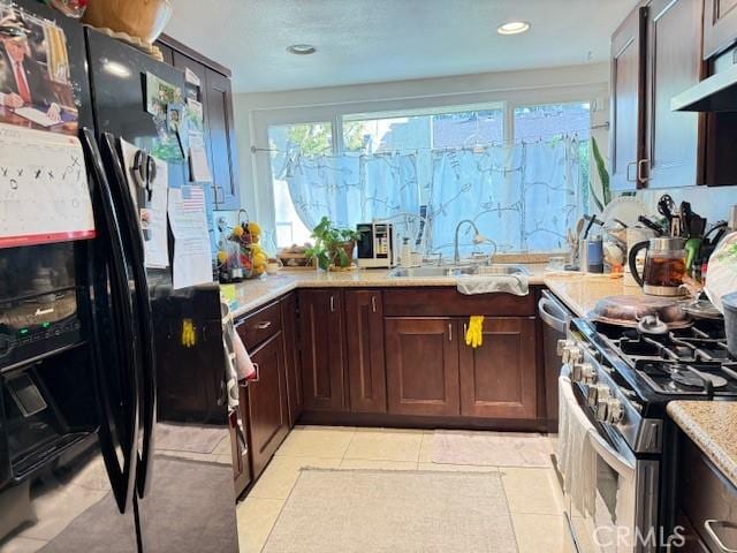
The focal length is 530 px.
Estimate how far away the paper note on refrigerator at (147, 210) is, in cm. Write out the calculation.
Opposite edges: (139, 147), (165, 269)
True size ~ 28.9 cm
Size in pixels = sqrt((165 - 139)**2 + (269 - 147)**2) = 125 px
Depth = focal length * true size / size in pixels = 530 * 28.9 / 125 = 122.5 cm
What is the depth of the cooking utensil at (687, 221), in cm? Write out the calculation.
Opposite edges: (686, 201), (686, 238)
True size ~ 15.6 cm
Size in pixels = 238 - 201 = 37 px
Depth = focal length * true size / size in pixels = 530 * 15.6 / 37 = 223.5 cm
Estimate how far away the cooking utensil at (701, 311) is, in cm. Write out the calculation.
Opposite edges: (684, 310), (720, 311)
True size ~ 11.0 cm
Size in pixels = sqrt((720 - 684)**2 + (311 - 310)**2) = 36 px
Depth = focal length * true size / size in pixels = 530 * 11.0 / 36 = 161.9 cm
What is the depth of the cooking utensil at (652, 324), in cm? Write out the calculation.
Opposite edges: (636, 327), (668, 327)
True size ~ 8.9 cm
Size in pixels = 668 - 636 = 32 px
Depth = focal length * true size / size in pixels = 530 * 8.9 / 32 = 147.4 cm
